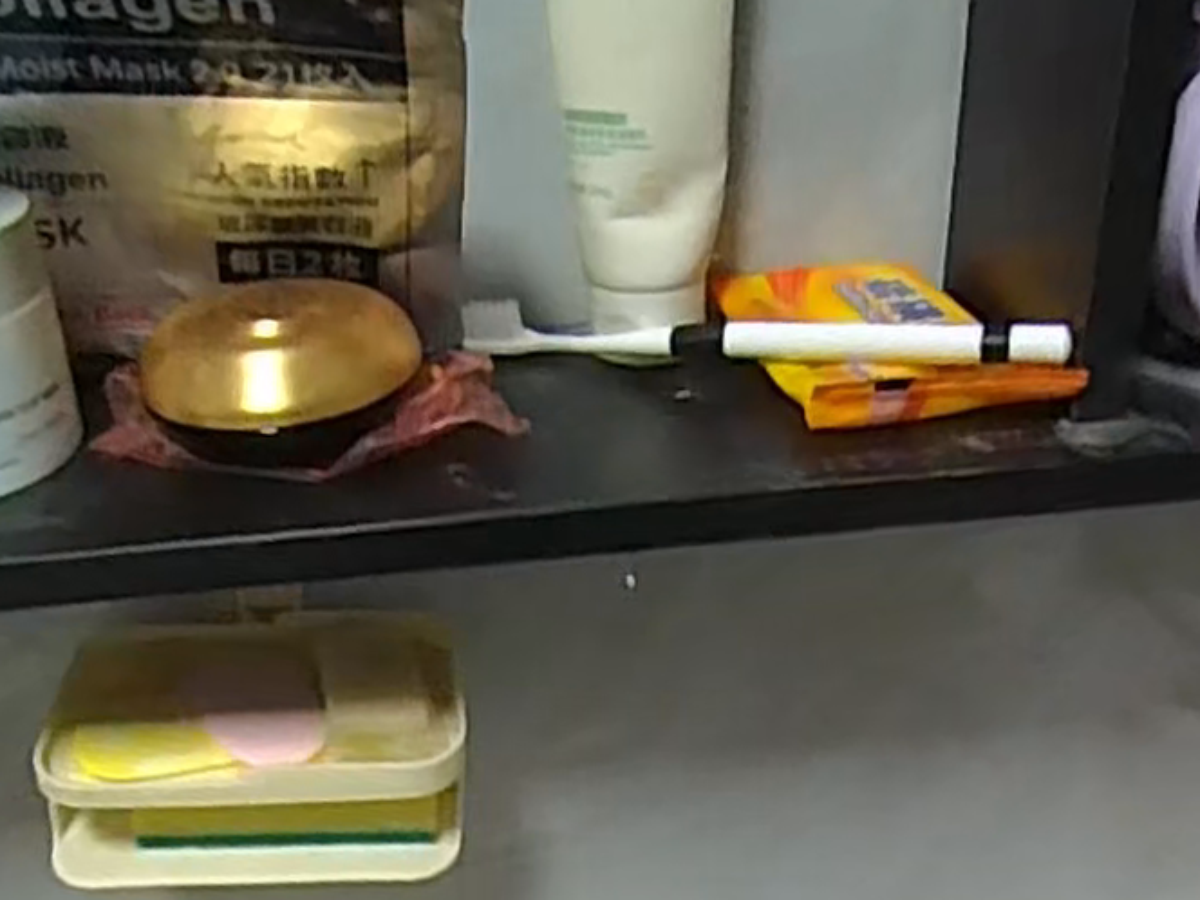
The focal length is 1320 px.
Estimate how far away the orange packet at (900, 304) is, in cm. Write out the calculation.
Edge pixels: (712, 287), (1087, 383)
True span ≈ 11.5 cm
Span in the image = sqrt((1087 - 712)^2 + (383 - 287)^2) = 387 px
Distance = focal length * true span / span in the image = 1320 * 11.5 / 387 = 39.2 cm
